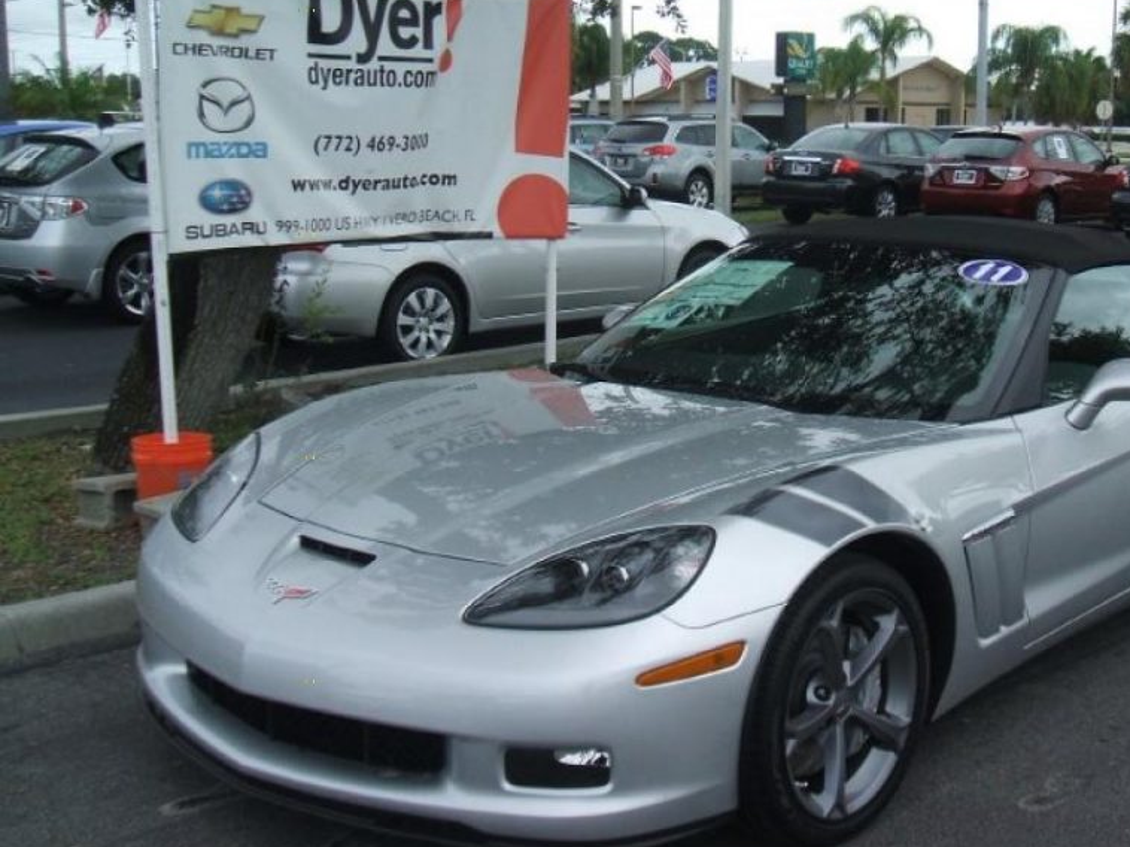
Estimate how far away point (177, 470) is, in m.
5.422
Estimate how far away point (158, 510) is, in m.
5.270
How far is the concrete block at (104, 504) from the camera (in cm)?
565.6
